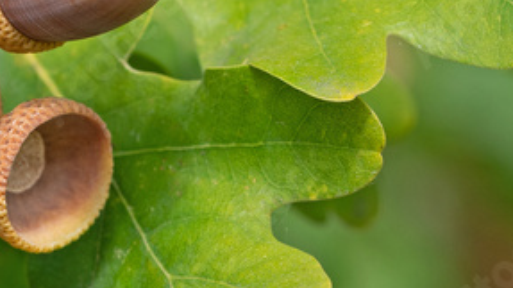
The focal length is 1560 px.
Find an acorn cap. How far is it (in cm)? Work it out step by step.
Position in the image: (45, 174)
Endpoints: (13, 245), (77, 102)
Apparent span = sqrt((77 - 13)^2 + (245 - 102)^2) = 157 px
Actual span ≈ 1.7 cm
Distance = focal length * actual span / apparent span = 1560 * 1.7 / 157 = 16.9 cm
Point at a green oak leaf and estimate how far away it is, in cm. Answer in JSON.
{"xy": [174, 247], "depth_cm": 17.0}
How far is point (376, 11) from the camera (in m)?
0.17
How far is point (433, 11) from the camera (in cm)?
16.9
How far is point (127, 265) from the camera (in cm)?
17.4
